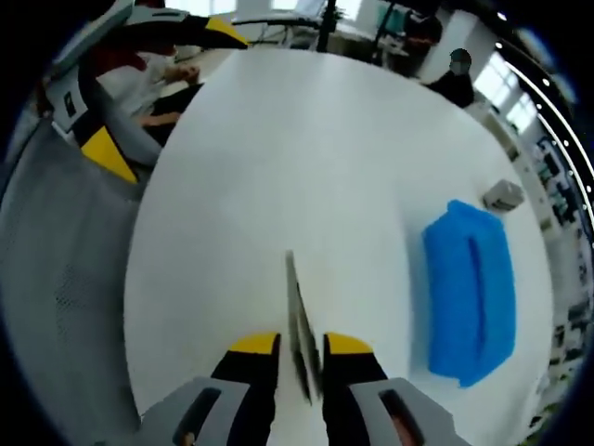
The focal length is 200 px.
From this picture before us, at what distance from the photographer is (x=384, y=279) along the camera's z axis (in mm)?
152

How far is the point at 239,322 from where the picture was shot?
0.126 m

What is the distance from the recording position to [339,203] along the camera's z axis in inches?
6.82

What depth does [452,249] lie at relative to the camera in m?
0.128

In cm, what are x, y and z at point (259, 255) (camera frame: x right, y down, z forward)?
(-3.0, 1.5, 14.6)

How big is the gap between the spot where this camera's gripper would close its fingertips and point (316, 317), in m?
0.012

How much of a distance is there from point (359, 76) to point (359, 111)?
189 millimetres

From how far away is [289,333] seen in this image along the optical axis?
0.419 ft

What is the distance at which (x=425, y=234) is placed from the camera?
171 mm

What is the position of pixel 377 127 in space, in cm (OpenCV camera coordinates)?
(11.0, -15.3, 23.3)

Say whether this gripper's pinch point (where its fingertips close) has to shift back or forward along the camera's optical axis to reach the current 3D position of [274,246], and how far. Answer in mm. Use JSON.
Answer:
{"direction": "forward", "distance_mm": 25}

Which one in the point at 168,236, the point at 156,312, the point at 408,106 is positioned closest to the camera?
the point at 156,312

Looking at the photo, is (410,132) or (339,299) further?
(410,132)

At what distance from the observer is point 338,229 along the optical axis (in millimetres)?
163

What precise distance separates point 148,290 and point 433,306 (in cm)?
24.8

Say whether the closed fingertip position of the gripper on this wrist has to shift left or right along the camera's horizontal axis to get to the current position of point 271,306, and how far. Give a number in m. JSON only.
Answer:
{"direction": "left", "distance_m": 0.024}

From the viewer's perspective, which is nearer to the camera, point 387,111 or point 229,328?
point 229,328

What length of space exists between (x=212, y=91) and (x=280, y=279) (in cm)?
30.1

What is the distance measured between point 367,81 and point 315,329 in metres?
0.464

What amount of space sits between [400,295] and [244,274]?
130 millimetres

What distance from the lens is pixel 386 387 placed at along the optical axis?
0.157 ft

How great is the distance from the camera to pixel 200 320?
0.121 metres

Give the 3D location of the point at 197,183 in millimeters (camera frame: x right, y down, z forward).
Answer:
(-95, -49, 162)

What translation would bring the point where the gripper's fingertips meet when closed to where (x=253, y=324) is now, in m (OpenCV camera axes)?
(-0.036, 0.001, 0.001)

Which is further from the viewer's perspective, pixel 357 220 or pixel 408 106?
pixel 408 106

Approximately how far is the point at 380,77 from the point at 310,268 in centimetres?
51.5

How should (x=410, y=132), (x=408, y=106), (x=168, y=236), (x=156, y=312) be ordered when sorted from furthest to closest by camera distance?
(x=408, y=106)
(x=410, y=132)
(x=168, y=236)
(x=156, y=312)
